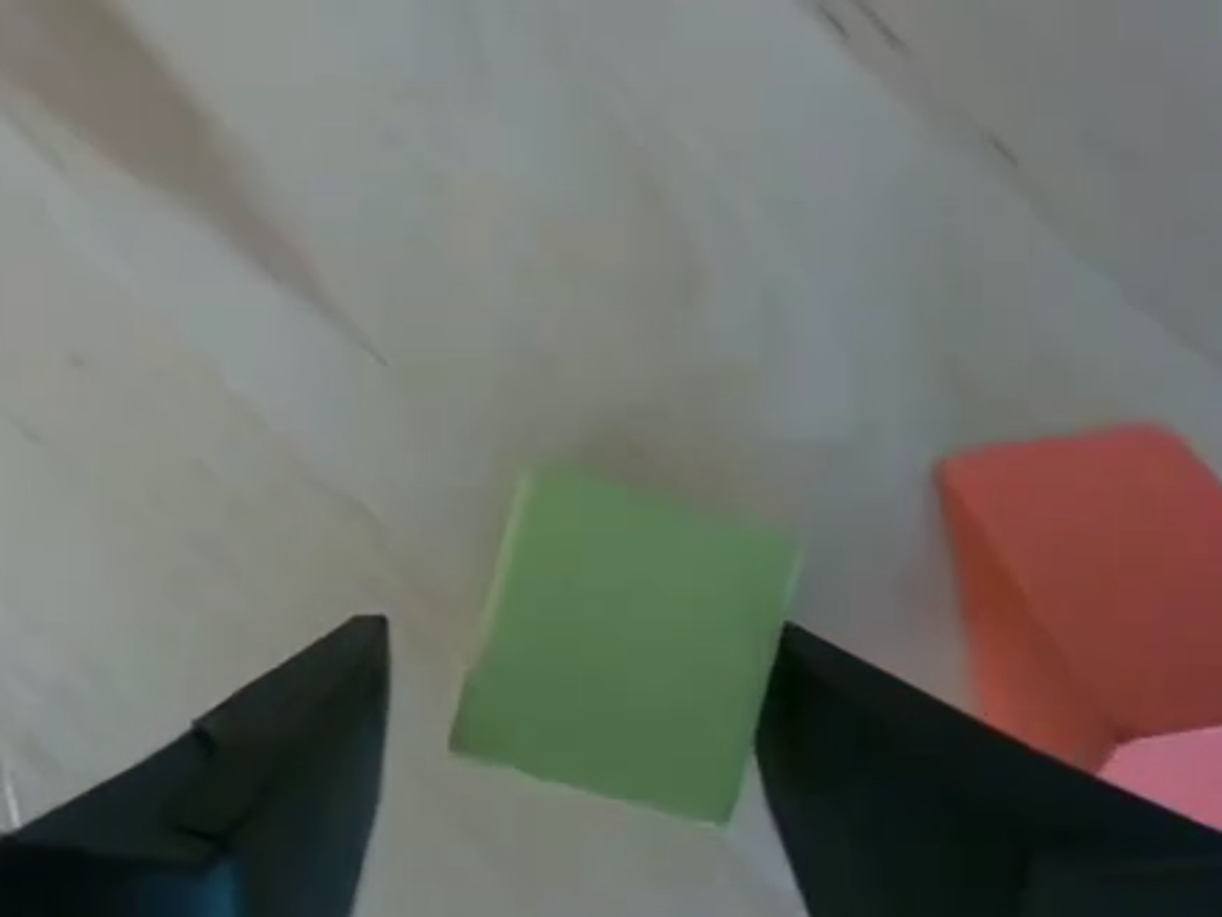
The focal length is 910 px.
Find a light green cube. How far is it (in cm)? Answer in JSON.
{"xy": [624, 644], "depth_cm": 9.2}
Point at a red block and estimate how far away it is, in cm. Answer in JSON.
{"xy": [1150, 599], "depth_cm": 9.8}
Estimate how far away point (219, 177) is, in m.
0.12
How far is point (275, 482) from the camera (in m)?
0.12
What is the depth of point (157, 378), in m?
0.12
